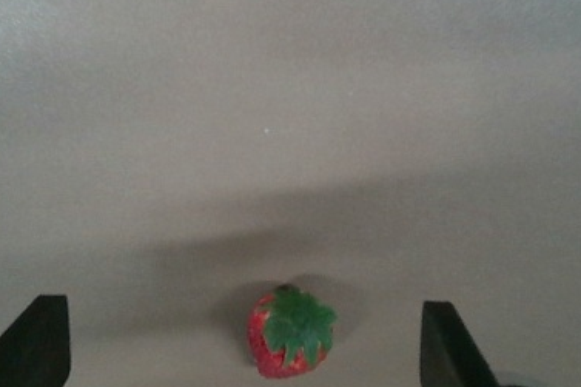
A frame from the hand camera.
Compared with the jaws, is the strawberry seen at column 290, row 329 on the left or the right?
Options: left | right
right
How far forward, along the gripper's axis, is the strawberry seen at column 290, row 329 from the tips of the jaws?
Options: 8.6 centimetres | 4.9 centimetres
4.9 centimetres
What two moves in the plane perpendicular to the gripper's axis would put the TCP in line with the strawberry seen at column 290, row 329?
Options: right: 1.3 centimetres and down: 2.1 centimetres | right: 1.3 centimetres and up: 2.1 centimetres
right: 1.3 centimetres and down: 2.1 centimetres
